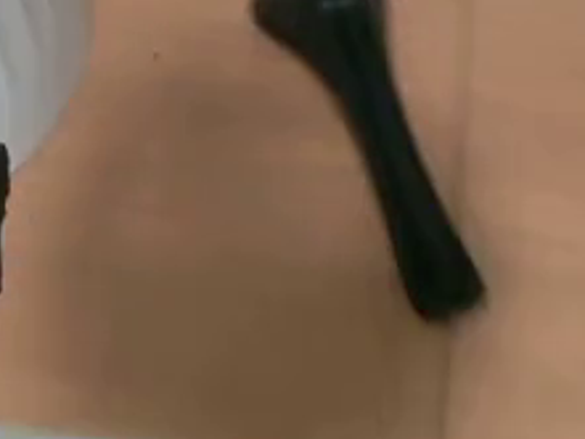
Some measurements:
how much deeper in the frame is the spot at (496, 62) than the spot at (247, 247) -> Around 2 in
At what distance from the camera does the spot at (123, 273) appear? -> Around 11 in
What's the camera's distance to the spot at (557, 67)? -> Around 14 in
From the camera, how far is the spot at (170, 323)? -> Around 11 in
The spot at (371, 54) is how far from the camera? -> Around 12 in
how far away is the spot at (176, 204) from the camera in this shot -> Around 12 in
